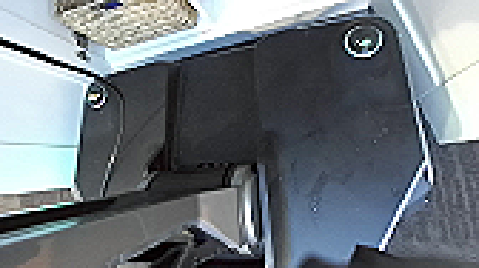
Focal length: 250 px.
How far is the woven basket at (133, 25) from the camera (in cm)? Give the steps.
Actual size ≈ 32.5 cm
Endpoints: (67, 25), (195, 25)
Apparent size = 195 − 67 = 128 px
Distance from the camera = focal length × actual size / apparent size = 250 × 32.5 / 128 = 63.5 cm
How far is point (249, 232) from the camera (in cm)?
32.1
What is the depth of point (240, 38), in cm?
71.9
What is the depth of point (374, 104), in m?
0.371
